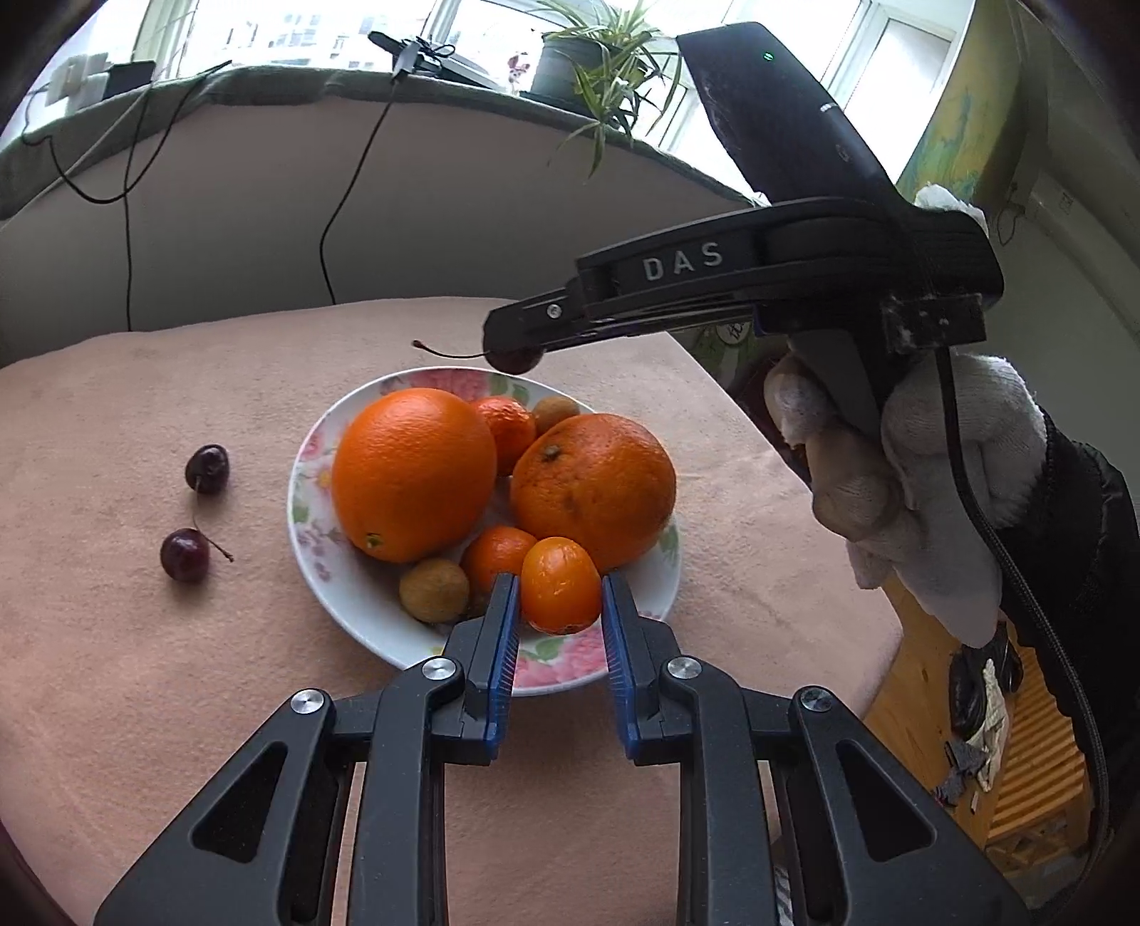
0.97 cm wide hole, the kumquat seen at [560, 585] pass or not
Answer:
No
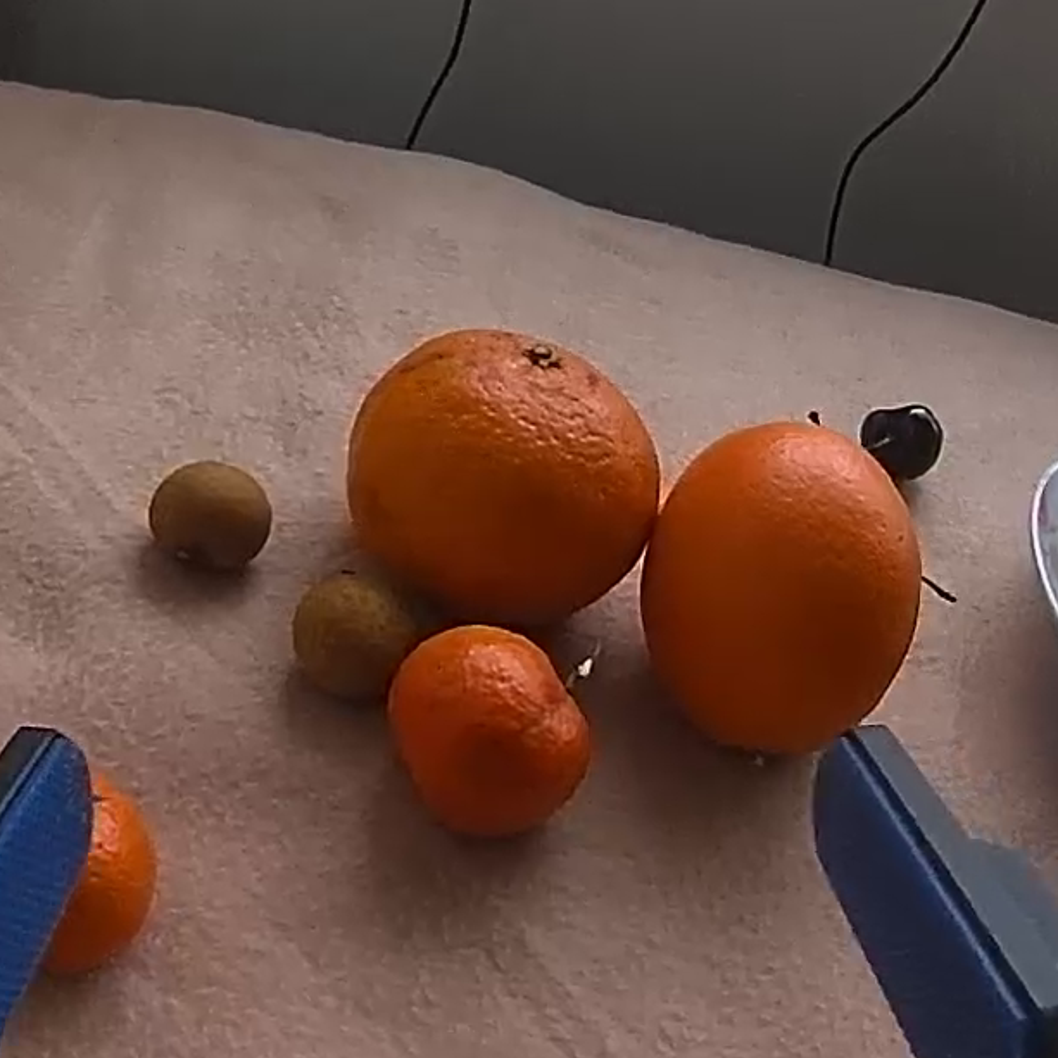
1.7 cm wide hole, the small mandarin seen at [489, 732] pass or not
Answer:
No
